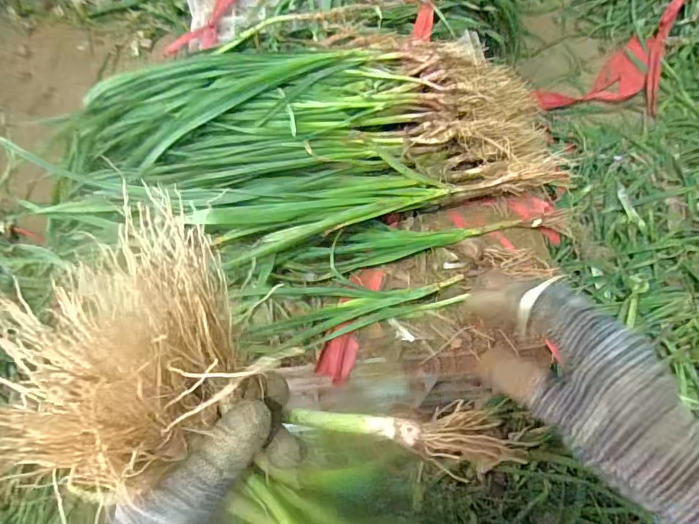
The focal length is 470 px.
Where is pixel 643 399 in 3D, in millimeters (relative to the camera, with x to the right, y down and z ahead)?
(140, 65, 224)

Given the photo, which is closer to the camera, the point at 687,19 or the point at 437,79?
the point at 437,79

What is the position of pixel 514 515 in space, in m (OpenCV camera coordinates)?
(0.226, 0.347, 0.647)

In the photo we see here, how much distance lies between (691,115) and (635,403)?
106.3cm

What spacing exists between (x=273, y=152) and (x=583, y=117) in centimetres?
80.7

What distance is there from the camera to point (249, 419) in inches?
8.11

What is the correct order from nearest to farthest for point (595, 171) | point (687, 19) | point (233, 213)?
point (233, 213), point (595, 171), point (687, 19)

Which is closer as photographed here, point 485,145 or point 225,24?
point 485,145

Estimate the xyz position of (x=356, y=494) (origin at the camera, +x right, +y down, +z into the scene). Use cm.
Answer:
(0.5, 15.3, 31.1)

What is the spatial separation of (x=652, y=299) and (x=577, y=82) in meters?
0.598

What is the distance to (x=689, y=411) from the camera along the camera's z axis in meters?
0.639

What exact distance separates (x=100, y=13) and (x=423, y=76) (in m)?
1.030

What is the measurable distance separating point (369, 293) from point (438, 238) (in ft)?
0.312

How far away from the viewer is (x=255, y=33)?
0.629 m

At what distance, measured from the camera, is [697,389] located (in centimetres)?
64.4

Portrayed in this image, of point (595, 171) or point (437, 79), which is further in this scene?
point (595, 171)

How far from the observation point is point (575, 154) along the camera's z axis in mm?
918

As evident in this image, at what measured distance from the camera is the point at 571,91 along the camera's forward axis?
1054 millimetres

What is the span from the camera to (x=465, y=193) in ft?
1.662

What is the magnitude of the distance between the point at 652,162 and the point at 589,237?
0.264m

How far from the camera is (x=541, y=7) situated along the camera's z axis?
1.165m

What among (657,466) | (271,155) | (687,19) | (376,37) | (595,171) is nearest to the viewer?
(657,466)

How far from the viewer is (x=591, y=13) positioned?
116.7 cm
